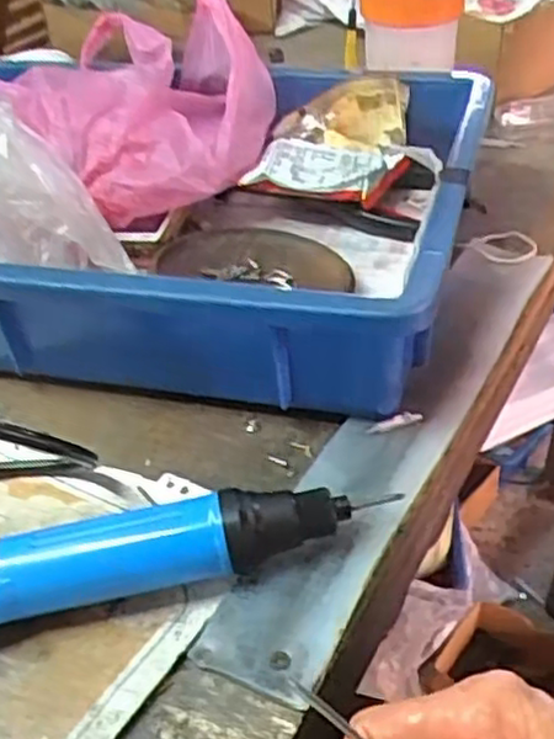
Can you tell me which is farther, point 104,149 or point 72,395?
point 104,149

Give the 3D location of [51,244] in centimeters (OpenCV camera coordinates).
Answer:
(-12.5, -6.8, 47.5)

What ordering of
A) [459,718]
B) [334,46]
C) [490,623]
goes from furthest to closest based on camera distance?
[490,623], [334,46], [459,718]

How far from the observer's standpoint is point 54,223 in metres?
0.472

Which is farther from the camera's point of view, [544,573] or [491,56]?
[544,573]

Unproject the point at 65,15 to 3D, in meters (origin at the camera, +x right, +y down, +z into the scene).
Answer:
(-0.185, -0.309, 0.767)

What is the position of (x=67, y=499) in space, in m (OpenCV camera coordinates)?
(-0.098, 0.061, 0.390)

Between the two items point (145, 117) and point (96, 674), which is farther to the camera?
point (145, 117)

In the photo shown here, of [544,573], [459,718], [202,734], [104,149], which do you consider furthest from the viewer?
[544,573]

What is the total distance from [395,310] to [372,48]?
30.6 centimetres

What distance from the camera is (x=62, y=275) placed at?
396 mm

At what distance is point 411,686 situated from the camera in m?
0.748

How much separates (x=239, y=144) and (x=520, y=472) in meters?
0.811

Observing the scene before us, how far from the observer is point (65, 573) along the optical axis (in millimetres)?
323

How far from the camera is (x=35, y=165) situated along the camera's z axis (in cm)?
46.4

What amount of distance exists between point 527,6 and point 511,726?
0.625 metres

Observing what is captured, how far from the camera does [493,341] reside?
0.448 meters

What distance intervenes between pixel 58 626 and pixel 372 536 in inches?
5.26

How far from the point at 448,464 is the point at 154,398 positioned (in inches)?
6.14

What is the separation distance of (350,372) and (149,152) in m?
0.222

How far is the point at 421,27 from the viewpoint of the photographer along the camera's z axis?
1.838 ft

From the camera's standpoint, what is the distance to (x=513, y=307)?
47.6 centimetres

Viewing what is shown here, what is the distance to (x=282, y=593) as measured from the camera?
12.98 inches
